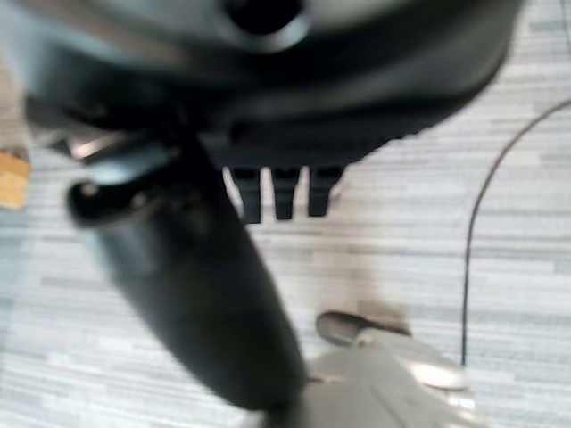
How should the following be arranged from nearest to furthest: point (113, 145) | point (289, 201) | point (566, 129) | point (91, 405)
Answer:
point (113, 145), point (289, 201), point (566, 129), point (91, 405)

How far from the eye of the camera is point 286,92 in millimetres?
50

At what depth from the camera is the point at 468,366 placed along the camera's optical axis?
0.55m

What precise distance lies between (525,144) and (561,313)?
349 mm

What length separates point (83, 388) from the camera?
73.4 cm

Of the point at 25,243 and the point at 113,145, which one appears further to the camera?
the point at 25,243

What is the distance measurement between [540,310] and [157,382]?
0.87 metres

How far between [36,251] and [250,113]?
1097 mm

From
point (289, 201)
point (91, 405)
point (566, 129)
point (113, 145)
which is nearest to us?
point (113, 145)

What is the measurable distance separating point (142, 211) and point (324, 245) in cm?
58.6

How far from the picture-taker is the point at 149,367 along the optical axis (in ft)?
2.25

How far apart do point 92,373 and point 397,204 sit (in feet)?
2.98

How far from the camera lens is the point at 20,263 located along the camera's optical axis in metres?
0.85

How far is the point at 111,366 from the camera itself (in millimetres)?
720

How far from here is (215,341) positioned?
0.07 m

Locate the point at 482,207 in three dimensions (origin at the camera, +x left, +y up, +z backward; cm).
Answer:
(-42.1, 3.3, -57.5)

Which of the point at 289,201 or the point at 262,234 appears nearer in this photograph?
the point at 289,201

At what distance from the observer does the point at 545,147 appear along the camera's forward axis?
0.56 meters

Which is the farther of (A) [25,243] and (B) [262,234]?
(A) [25,243]

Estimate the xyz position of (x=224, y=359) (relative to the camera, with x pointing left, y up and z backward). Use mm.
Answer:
(16, -36, -71)

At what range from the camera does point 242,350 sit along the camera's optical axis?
0.07m

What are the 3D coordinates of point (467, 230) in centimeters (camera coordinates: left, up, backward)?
(-38.9, -1.6, -57.6)

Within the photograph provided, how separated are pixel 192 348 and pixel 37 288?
1.06 meters
